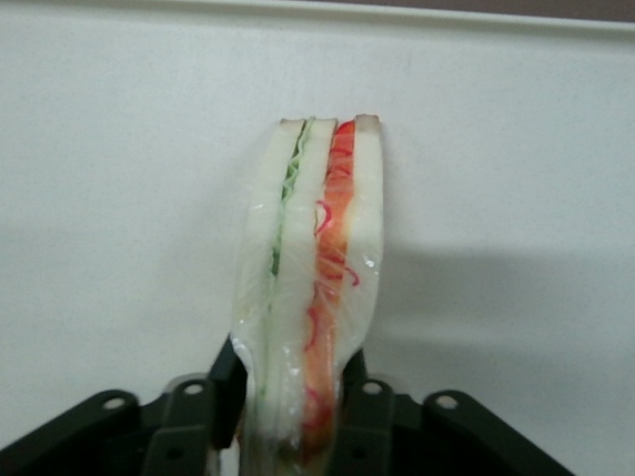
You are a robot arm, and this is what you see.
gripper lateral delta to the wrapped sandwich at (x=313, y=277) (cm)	0.7 to the right
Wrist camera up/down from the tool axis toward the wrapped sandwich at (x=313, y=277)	up
